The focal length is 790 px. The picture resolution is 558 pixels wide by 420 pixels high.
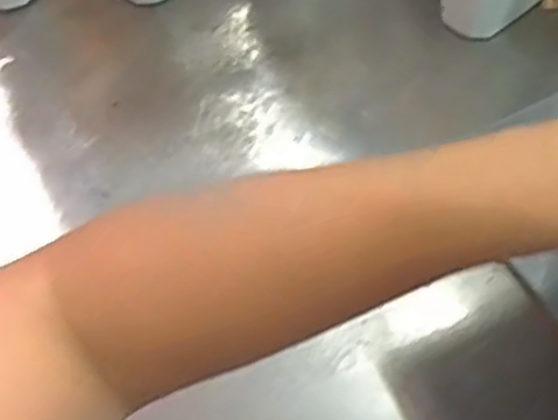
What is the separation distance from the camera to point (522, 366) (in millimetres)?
438

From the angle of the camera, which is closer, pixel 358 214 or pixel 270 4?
pixel 358 214

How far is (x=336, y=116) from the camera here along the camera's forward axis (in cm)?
57.2

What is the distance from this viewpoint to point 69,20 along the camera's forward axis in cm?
63.5

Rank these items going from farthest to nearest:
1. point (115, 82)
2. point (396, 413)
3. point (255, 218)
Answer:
point (115, 82) → point (396, 413) → point (255, 218)

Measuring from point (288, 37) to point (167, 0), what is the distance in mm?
110

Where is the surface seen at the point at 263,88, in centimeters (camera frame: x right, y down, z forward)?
(-1.1, -9.1, 59.2)

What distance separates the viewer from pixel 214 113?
57.5cm

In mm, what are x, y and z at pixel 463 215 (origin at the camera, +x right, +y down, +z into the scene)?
(63, 2, 269)

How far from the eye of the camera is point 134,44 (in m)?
0.628

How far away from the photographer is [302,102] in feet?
1.907

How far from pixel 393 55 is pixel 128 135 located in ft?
0.690

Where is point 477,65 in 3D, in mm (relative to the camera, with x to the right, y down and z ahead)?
(154, -112, 601)

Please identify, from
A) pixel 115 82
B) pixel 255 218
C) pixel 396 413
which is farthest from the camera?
pixel 115 82

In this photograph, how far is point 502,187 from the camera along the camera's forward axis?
0.266 m

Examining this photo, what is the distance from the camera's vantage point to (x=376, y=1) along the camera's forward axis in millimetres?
643

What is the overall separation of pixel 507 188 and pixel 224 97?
35.0 cm

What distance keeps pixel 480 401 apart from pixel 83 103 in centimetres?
35.0

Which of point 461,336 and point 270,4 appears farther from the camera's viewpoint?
point 270,4

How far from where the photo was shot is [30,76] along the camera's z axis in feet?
1.985

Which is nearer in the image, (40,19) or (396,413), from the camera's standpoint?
(396,413)

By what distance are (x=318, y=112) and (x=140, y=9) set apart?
18.2 cm

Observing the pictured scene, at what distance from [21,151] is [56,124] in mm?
30
